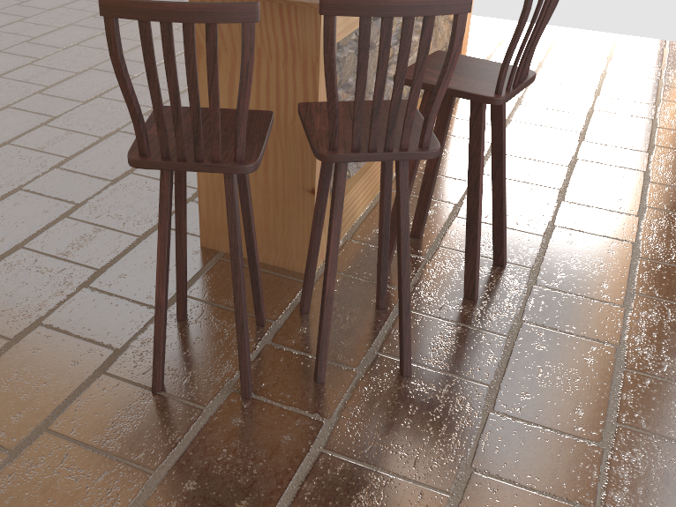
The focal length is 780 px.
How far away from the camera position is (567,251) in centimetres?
353

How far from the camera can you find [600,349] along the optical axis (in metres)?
2.94

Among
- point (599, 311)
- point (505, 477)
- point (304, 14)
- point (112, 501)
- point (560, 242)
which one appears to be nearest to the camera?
point (112, 501)

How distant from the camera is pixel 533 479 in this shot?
94.4 inches

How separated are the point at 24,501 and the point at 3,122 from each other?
292 centimetres

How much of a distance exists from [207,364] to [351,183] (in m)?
1.18

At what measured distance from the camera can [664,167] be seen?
4322mm

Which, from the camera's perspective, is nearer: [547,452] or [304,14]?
[547,452]

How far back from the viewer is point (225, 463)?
238 centimetres

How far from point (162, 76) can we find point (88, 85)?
505 millimetres

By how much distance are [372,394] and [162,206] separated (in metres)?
0.95

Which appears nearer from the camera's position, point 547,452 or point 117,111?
point 547,452

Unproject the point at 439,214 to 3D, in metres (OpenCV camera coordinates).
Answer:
(0.48, -0.19, 3.76)

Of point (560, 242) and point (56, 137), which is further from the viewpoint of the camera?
point (56, 137)

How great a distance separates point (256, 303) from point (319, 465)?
709 mm

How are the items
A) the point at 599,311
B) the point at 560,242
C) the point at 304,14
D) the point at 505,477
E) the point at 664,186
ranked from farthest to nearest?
the point at 664,186 → the point at 560,242 → the point at 599,311 → the point at 304,14 → the point at 505,477

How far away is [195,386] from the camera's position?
2655 millimetres

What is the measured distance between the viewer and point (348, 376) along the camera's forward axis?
274cm

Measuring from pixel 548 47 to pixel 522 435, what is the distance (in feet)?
14.2

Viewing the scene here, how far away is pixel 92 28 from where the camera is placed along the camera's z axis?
6145 millimetres

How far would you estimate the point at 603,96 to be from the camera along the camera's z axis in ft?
17.2

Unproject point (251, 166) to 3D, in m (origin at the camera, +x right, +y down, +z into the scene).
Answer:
(-0.25, -0.25, 2.19)

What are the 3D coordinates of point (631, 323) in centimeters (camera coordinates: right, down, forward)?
(113, 27, 310)
